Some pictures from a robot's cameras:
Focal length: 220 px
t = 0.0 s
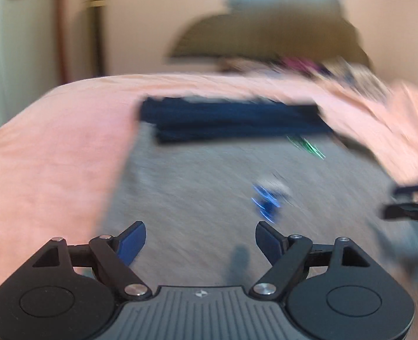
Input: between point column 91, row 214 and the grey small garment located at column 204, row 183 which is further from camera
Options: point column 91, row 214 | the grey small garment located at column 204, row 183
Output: the grey small garment located at column 204, row 183
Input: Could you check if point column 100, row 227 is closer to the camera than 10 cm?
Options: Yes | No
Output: No
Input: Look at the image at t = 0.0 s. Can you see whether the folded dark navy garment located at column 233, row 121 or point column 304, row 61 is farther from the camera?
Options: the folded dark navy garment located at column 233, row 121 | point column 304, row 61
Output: point column 304, row 61
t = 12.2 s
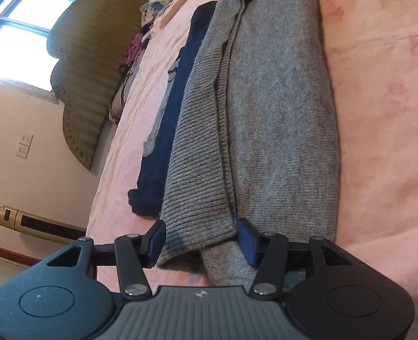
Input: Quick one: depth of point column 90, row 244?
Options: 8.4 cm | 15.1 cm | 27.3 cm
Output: 8.4 cm
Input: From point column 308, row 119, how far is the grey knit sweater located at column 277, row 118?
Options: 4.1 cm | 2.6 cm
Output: 2.6 cm
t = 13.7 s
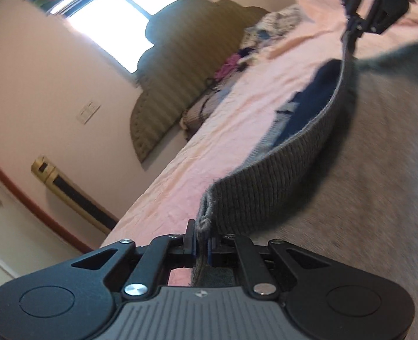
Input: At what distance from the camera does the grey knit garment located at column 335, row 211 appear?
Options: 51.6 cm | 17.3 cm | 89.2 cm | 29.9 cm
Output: 17.3 cm
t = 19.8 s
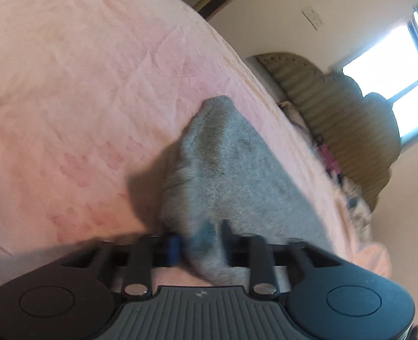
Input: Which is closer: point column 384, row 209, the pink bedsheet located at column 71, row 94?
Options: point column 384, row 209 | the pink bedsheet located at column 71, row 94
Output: the pink bedsheet located at column 71, row 94
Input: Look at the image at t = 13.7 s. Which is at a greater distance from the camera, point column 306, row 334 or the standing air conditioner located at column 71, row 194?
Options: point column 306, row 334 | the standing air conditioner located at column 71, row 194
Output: the standing air conditioner located at column 71, row 194
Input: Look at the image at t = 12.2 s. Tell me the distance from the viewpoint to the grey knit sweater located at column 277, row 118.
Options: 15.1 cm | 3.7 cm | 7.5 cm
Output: 15.1 cm
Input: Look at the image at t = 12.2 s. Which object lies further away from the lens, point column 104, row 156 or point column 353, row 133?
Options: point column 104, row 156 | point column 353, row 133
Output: point column 104, row 156
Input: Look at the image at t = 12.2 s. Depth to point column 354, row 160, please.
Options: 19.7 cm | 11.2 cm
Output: 11.2 cm
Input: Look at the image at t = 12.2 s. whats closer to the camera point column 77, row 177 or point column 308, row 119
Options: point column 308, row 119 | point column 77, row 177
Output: point column 308, row 119
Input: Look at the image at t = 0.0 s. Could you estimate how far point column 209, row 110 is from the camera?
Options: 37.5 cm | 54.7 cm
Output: 37.5 cm
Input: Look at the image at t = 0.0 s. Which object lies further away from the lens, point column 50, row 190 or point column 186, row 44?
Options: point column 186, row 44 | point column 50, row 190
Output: point column 186, row 44
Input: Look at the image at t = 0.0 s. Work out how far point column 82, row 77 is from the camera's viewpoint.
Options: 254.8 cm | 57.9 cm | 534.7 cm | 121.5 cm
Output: 121.5 cm
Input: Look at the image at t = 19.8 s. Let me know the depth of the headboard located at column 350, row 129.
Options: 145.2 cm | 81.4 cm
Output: 145.2 cm
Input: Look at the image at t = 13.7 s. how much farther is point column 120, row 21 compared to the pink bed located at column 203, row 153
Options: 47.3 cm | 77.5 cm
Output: 77.5 cm
